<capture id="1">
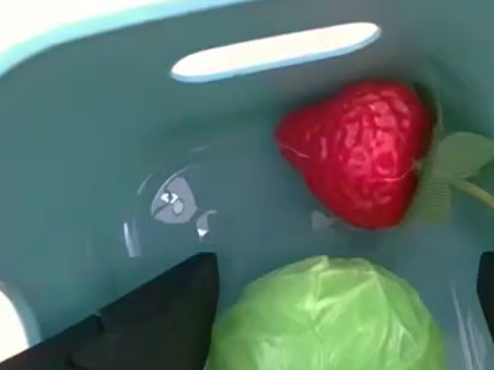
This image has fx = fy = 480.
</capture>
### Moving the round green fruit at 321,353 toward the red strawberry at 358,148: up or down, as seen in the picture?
up

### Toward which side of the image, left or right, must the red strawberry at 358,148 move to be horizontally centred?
left

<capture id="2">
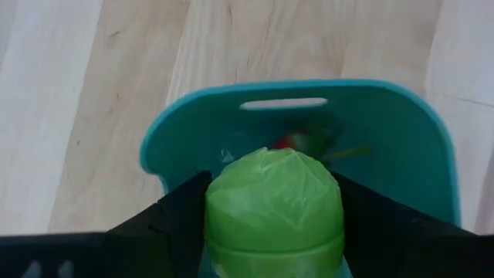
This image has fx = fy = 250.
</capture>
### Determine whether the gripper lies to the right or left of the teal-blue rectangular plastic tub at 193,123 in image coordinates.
right

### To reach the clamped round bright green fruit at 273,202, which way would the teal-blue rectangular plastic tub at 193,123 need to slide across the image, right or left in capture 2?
right

